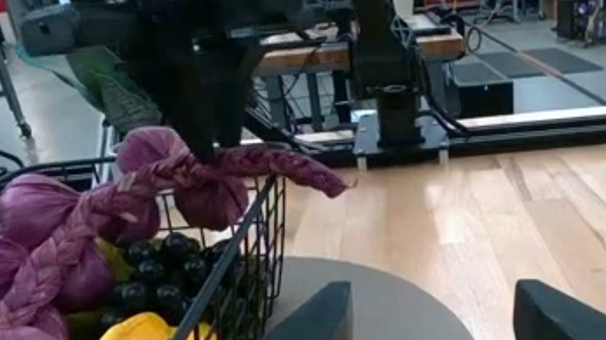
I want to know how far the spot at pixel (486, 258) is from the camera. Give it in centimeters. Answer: About 47.9 centimeters.
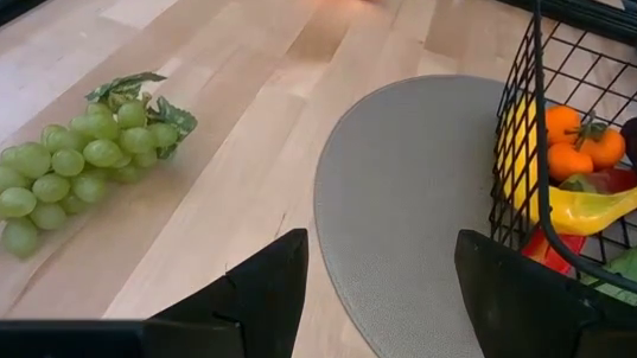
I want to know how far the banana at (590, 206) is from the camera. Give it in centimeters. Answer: About 25.0 centimeters.
